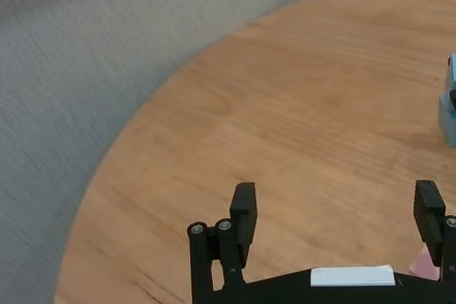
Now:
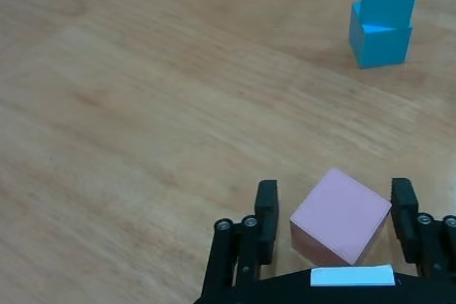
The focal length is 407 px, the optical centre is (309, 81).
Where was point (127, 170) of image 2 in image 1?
[281, 233]
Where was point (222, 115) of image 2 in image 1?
[345, 189]
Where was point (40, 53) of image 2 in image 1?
[206, 144]
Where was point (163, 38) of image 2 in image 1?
[292, 129]
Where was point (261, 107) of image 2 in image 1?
[374, 182]
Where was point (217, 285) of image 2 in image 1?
on the gripper
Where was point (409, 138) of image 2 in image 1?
out of view
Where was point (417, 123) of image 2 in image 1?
out of view
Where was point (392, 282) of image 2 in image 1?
on the gripper
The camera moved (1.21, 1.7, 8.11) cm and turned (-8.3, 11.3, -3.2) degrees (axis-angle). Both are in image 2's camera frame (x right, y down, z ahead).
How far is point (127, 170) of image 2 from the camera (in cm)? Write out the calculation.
Match in image 1: (281, 233)
Lens distortion: small
Corrected for the turn = (281, 233) rotated by (8.3, -11.3, 3.2) degrees = (194, 169)
Parallax in x = 194 - 127 = 67 px
Pixels from centre = 194 - 309 = -115 px
Depth = (focal length * move right - pixels from centre * move ahead) / parallax = (407 * 1.21 - (-115) * 8.11) / 67 = (492.47 - (-932.65)) / 67 = 1425.12 / 67 = 21.3 cm
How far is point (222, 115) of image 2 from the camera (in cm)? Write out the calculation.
Match in image 1: (345, 189)
Lens distortion: small
Corrected for the turn = (345, 189) rotated by (8.3, -11.3, 3.2) degrees = (260, 127)
Parallax in x = 260 - 222 = 38 px
Pixels from centre = 260 - 309 = -49 px
Depth = (focal length * move right - pixels from centre * move ahead) / parallax = (407 * 1.21 - (-49) * 8.11) / 38 = (492.47 - (-397.39)) / 38 = 889.86 / 38 = 23.4 cm
